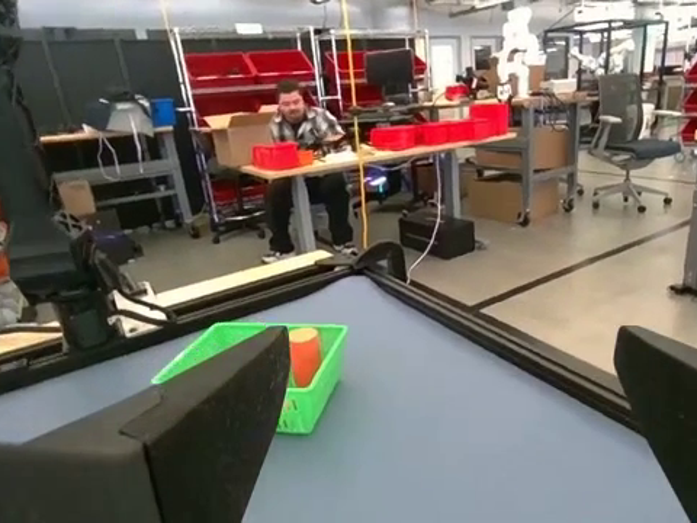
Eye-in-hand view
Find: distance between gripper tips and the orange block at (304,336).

~36.5 cm

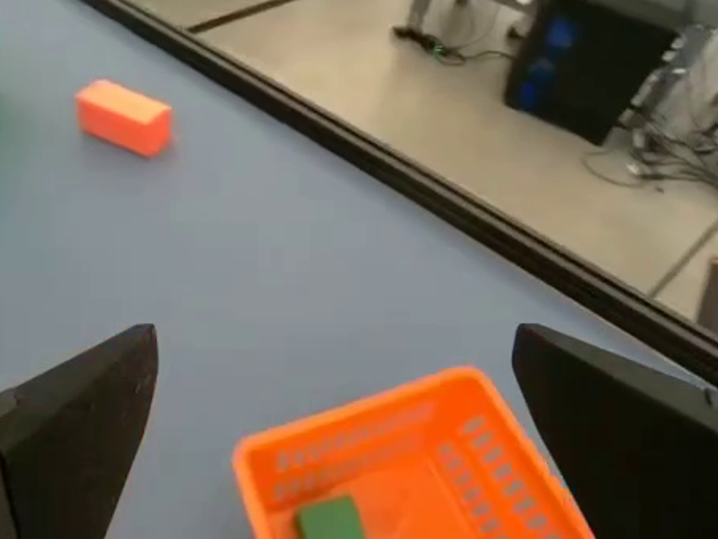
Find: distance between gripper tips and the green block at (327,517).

~12.9 cm

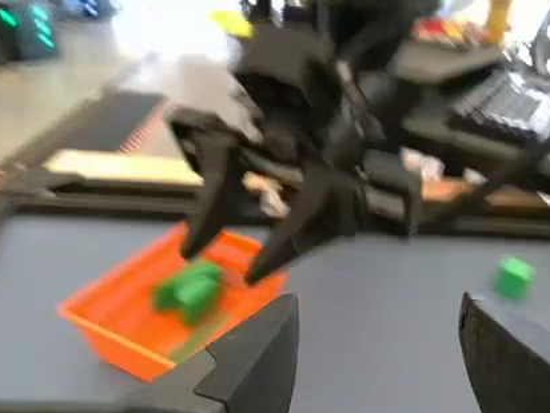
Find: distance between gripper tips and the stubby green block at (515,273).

~39.2 cm

